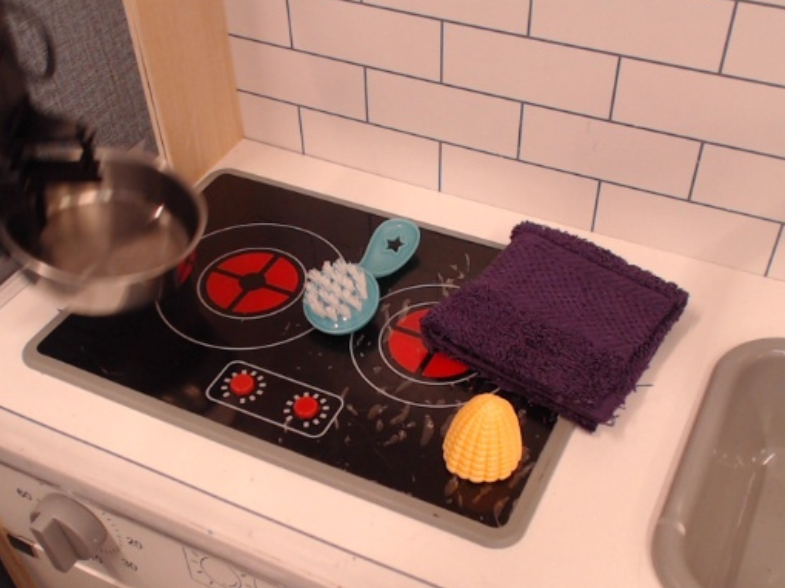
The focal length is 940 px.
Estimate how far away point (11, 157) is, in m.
0.440
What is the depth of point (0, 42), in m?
0.425
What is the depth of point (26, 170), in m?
0.441
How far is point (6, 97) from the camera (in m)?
0.432
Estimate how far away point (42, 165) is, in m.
0.448
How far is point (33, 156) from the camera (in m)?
0.449
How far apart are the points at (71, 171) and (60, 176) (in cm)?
0.6
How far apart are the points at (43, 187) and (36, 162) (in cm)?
2.4
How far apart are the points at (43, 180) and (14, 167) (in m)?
0.015
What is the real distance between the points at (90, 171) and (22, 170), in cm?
3.0
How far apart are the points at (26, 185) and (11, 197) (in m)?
0.011
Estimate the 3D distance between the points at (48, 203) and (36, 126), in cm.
5.1
